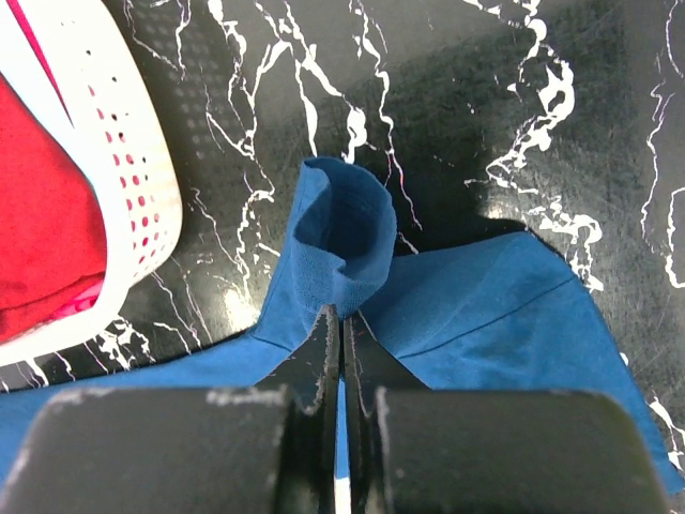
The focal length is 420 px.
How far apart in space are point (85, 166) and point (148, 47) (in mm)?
86

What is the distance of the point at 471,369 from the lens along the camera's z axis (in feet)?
0.83

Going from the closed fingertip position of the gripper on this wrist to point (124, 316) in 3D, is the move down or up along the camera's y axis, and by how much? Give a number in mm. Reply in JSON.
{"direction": "down", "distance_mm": 24}

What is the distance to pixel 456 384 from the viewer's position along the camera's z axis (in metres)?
0.26

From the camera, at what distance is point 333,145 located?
24.9cm

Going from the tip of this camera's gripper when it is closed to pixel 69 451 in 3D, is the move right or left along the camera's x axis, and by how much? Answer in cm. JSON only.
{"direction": "left", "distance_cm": 1.9}

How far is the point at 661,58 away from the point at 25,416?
553 millimetres

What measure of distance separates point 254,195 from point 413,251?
108 millimetres

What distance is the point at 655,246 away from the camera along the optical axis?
0.715ft

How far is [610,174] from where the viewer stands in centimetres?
21.5

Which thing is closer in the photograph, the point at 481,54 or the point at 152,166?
the point at 481,54

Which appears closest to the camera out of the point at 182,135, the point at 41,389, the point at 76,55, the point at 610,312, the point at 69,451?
the point at 69,451

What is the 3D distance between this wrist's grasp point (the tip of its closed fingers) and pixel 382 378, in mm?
66

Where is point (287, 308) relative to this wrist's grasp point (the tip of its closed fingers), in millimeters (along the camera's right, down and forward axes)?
(-38, 13, 134)

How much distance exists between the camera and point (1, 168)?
0.816ft

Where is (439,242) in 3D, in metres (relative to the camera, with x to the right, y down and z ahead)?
(0.055, -0.011, 0.248)

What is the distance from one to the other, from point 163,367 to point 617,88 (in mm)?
349

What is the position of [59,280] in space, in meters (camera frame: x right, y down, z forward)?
(-0.176, 0.011, 0.254)

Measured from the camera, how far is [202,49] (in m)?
0.25

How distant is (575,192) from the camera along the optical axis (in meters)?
0.22

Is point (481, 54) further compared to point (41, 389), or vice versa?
point (41, 389)

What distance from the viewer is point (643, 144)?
207 millimetres

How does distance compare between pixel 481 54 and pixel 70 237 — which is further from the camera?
pixel 70 237

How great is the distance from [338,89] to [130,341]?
0.832ft

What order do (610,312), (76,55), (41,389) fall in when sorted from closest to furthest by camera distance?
(76,55) → (610,312) → (41,389)

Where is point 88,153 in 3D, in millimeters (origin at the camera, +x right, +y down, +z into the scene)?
(-119, -50, 192)

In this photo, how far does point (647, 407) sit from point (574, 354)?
54mm
